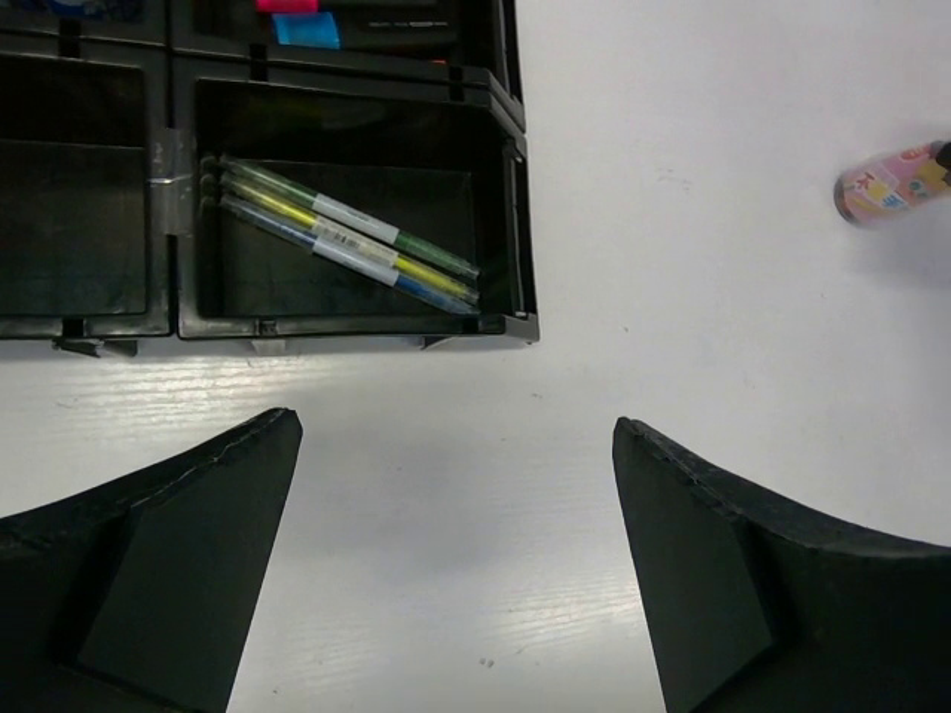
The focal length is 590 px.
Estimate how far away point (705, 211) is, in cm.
40.9
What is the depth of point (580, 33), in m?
0.388
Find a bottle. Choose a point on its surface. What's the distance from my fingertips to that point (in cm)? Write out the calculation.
Where the fingertips would meet: pixel (451, 427), depth ≈ 14.9 cm
Bottle: pixel (893, 184), depth ≈ 40.2 cm
Forward = object depth − fingertip depth = 40.2 − 14.9 = 25.3 cm
Right of the fingertips ≈ 29.8 cm
Down from the fingertips ≈ -14.0 cm
Distance = √(forward² + right² + down²) = √(25.3² + 29.8² + (-14.0)²) = 41.5 cm
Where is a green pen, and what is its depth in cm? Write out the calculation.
Position in the image: (308, 199)
Opposite edges: (220, 159), (478, 274)
Apparent size = √((478 − 220)² + (274 − 159)²) = 282 px
Real size ≈ 15.2 cm
Depth = focal length × real size / apparent size = 590 × 15.2 / 282 = 31.8 cm
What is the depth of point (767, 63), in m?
0.435
